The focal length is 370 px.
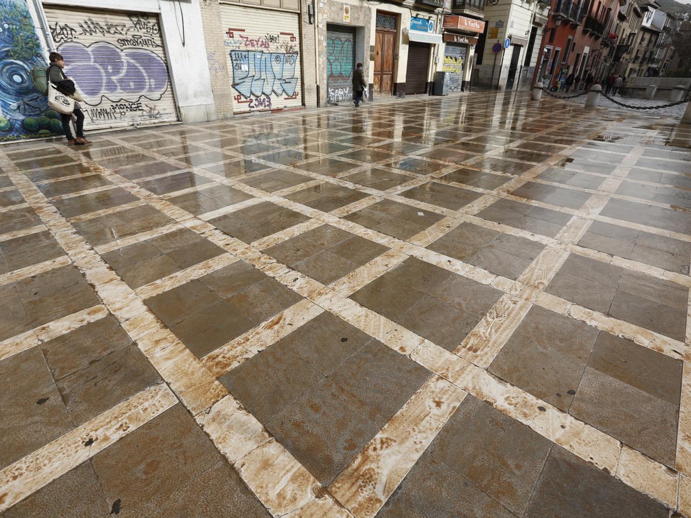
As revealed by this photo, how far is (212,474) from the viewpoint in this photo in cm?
190

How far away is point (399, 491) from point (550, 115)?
16610 millimetres

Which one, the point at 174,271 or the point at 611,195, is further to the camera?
the point at 611,195

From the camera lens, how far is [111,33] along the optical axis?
33.1 ft

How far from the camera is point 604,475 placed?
1.90m

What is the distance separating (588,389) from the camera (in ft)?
7.87

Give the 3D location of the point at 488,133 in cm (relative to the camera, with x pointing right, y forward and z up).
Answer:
(417, 1090, 369)

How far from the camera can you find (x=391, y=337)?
2843mm

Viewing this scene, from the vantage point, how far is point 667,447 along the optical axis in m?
2.04

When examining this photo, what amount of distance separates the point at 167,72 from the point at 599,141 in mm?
12695

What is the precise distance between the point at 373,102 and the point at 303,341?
17591 mm

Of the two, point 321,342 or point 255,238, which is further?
point 255,238

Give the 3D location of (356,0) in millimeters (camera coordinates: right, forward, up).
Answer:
(450, 15867, 11030)

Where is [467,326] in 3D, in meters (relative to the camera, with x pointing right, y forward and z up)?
(0.97, 2.96, -0.54)

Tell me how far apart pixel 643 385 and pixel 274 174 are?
19.3 ft

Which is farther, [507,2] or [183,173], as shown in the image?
[507,2]

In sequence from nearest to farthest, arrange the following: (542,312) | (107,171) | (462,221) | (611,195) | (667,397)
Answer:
(667,397) < (542,312) < (462,221) < (611,195) < (107,171)

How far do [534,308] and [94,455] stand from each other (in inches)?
128

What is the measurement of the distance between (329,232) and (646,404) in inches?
129

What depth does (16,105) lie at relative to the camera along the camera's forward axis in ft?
30.1

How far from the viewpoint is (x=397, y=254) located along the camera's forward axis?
402 centimetres

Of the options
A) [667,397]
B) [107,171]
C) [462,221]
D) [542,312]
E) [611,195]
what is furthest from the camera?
[107,171]

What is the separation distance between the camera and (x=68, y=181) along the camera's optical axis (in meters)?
6.36
